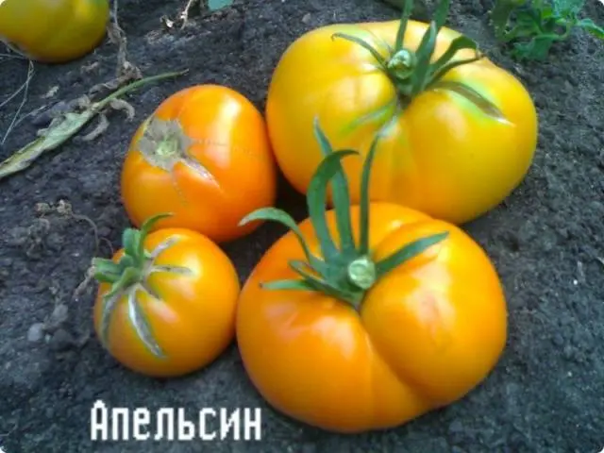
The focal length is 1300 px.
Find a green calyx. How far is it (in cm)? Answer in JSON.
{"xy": [343, 257], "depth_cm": 47.2}
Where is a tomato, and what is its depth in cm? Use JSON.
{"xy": [368, 314], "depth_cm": 46.9}
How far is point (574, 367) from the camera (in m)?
0.52
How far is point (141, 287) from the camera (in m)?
0.50
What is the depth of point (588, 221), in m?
0.56
